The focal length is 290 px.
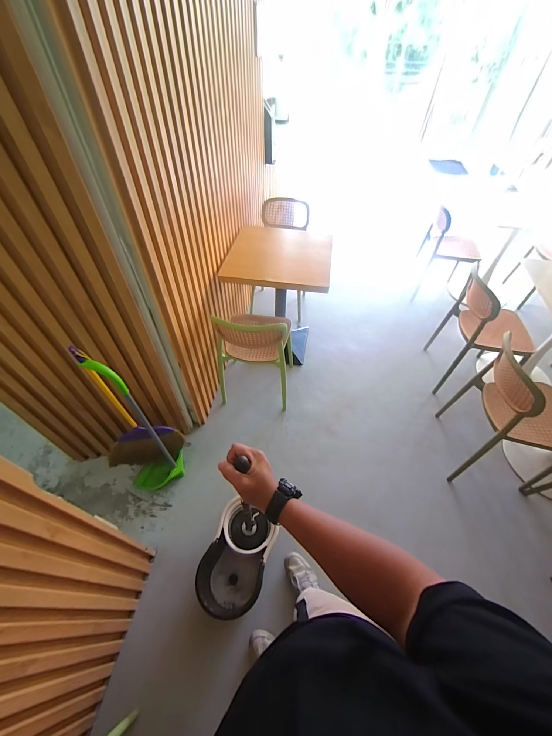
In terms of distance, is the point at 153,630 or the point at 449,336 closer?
the point at 153,630

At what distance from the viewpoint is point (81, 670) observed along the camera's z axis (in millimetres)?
901

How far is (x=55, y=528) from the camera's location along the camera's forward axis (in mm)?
697

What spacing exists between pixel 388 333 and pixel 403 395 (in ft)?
1.833

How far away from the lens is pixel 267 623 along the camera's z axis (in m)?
1.172

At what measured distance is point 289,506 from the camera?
1.629ft

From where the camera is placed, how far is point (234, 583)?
4.075 ft

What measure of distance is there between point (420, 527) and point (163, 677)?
4.123ft

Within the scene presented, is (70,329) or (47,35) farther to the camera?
(70,329)

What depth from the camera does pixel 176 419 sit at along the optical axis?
1.594 m

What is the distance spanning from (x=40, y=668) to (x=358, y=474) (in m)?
1.401

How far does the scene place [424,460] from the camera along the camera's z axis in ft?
5.450

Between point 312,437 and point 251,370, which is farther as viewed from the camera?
point 251,370

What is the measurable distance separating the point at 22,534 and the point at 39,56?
975 millimetres

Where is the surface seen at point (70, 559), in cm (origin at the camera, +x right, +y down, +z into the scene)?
(-55.2, 51.4, 79.1)

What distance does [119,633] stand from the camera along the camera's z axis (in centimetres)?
108.9

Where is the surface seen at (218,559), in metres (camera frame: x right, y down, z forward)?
(-0.249, 0.825, 1.267)

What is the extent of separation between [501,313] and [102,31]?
2284mm

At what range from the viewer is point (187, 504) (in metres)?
1.473

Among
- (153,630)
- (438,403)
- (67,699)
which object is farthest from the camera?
(438,403)

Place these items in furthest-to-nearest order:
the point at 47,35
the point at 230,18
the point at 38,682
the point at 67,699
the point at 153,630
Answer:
the point at 230,18, the point at 153,630, the point at 67,699, the point at 38,682, the point at 47,35

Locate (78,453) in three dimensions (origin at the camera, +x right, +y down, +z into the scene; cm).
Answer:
(-103.8, 44.7, 154.3)

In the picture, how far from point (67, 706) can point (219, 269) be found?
170.7cm
